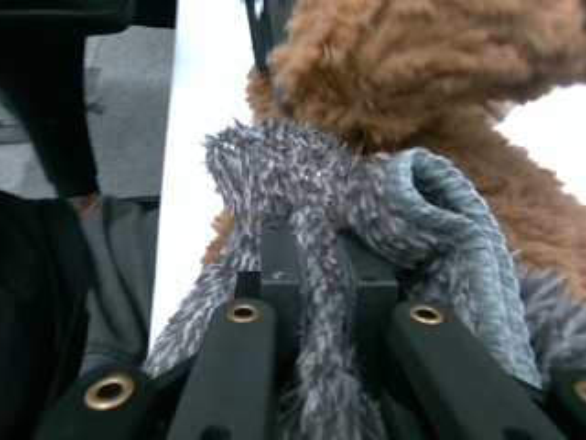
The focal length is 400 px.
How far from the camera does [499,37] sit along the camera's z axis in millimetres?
109

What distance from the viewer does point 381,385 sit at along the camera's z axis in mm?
76

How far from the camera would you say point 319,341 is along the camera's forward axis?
0.258 ft

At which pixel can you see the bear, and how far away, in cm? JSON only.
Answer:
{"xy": [433, 63], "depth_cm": 11.2}

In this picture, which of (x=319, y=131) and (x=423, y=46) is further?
(x=319, y=131)

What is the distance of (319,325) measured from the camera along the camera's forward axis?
81 millimetres

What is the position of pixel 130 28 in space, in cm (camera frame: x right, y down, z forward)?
(-64.1, -75.6, 152.8)

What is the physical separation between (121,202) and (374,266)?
0.400 meters

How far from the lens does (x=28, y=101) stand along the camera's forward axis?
1.256 feet

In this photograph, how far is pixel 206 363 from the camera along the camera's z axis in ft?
0.194

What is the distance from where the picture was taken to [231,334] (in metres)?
0.066

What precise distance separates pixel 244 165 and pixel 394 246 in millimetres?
61

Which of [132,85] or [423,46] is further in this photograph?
[132,85]

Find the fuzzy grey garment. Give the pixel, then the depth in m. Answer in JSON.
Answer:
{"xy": [314, 184], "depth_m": 0.118}

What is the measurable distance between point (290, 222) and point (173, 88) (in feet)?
0.783

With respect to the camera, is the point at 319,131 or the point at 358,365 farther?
the point at 319,131

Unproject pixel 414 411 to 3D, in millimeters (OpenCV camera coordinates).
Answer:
(20, 31, 65)

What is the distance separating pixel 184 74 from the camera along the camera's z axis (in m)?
0.312
